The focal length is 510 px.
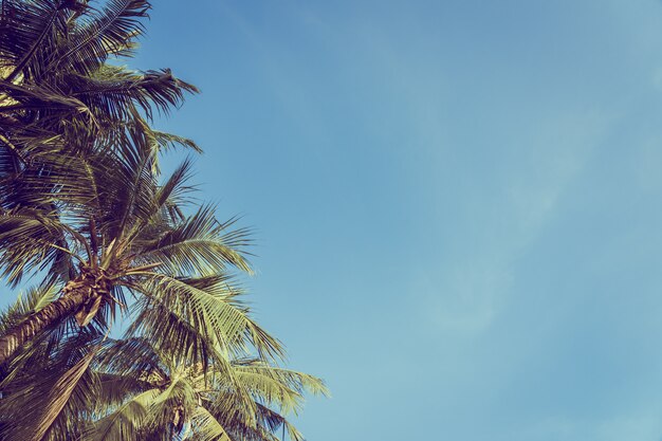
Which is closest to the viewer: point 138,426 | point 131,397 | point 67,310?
point 67,310

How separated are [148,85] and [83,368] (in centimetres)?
408

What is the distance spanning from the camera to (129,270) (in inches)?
281

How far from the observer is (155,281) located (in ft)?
23.9

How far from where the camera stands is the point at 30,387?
267 inches

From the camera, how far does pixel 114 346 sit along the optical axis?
8008 millimetres

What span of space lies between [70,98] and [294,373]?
334 inches

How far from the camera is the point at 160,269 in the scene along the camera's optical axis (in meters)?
7.73

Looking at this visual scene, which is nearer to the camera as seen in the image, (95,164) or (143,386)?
(95,164)

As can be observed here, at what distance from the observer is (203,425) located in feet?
34.7

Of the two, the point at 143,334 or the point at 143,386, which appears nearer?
the point at 143,334

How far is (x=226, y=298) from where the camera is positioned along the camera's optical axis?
7.36m

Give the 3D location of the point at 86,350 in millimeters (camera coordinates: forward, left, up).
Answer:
(7578, 3623, -1925)

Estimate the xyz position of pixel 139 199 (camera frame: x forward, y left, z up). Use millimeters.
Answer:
(7453, 2794, 308)

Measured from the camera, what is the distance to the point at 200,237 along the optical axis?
7.84 metres

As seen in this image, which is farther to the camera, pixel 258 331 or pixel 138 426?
pixel 138 426

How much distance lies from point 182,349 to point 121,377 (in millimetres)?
4050

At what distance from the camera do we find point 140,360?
8.09 metres

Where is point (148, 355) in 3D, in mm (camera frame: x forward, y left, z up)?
(8047, 2867, -2127)

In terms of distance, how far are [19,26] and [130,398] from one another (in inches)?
312

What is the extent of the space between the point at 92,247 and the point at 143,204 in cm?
94

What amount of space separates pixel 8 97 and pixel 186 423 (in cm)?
724

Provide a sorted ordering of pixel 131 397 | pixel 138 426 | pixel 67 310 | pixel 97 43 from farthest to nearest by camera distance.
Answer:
pixel 131 397
pixel 138 426
pixel 97 43
pixel 67 310
